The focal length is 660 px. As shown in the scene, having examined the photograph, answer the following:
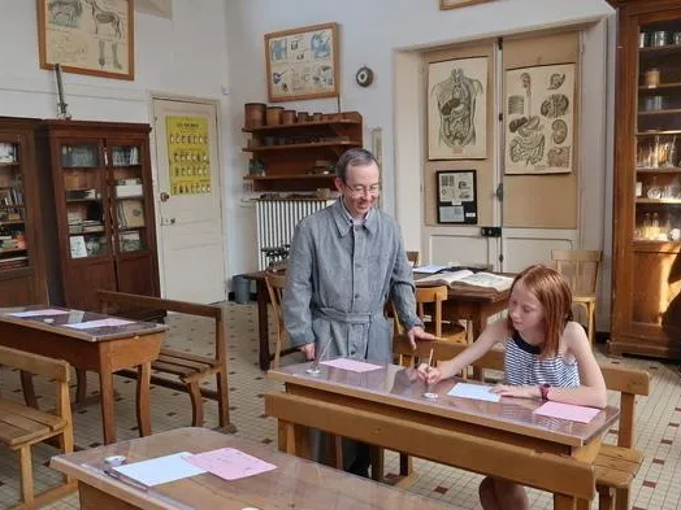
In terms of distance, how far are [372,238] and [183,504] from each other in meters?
1.24

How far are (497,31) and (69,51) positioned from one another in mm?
3686

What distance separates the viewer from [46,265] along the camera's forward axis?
5586 millimetres

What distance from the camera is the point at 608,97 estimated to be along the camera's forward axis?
16.4ft

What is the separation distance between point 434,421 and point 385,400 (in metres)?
0.16

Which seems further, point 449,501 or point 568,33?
point 568,33

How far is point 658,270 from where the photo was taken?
4.55 m

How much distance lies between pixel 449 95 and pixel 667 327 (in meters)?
2.72

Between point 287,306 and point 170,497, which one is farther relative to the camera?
point 287,306

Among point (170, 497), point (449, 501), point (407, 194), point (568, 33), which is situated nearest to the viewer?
point (170, 497)

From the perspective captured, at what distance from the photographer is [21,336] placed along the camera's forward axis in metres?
3.57

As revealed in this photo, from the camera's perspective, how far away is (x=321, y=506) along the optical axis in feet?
4.59

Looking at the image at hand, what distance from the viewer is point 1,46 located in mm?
5424

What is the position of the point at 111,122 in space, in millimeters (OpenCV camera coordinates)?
(-2029, -1174, 5913)

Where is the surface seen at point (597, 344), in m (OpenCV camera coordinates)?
(2.00, 0.70, 5.12)

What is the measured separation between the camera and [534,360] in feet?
6.68

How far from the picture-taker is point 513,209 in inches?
224

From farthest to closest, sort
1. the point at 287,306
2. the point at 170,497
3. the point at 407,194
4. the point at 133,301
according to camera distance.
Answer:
the point at 407,194, the point at 133,301, the point at 287,306, the point at 170,497

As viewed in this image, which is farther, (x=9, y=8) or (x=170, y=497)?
(x=9, y=8)

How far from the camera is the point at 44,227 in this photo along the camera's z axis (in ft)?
18.4

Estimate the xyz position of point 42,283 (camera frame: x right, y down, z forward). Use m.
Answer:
(-2.42, 0.23, 5.43)

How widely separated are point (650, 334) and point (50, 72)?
5269 millimetres

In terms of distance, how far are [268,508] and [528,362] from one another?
39.8 inches
